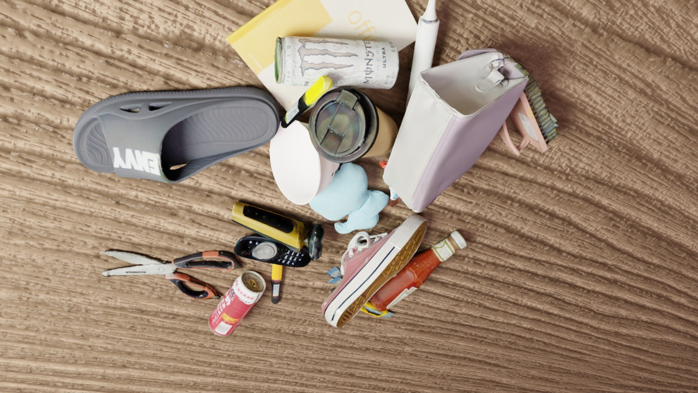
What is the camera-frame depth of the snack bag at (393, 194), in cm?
79.3
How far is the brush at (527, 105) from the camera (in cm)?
72.8
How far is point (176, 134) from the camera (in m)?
0.595
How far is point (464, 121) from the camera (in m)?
0.625
